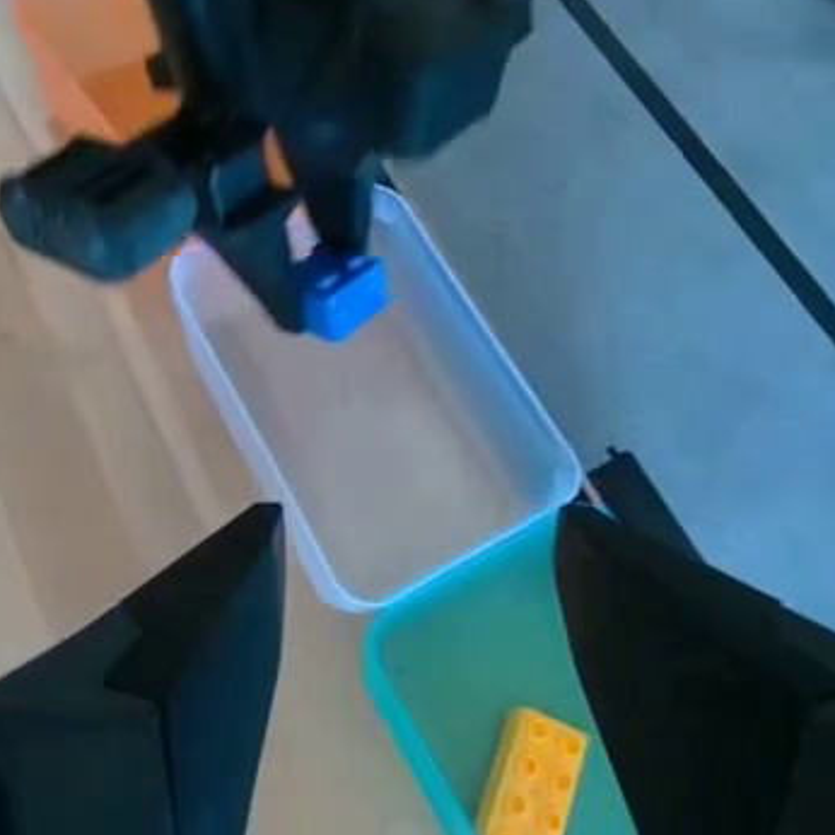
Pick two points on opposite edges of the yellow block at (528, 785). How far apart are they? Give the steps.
Physical size ~ 3.7 cm
Endpoints: (490, 775), (572, 797)
Apparent size = sqrt((572 - 490)**2 + (797 - 775)**2) = 85 px
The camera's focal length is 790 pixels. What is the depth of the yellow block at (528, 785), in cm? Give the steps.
Distance = focal length * physical size / apparent size = 790 * 3.7 / 85 = 34.4 cm
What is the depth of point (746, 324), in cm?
152.0
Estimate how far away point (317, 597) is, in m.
0.380
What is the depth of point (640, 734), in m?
0.083
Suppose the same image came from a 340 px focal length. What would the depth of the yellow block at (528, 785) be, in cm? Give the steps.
Distance = focal length * physical size / apparent size = 340 * 3.7 / 85 = 14.8 cm
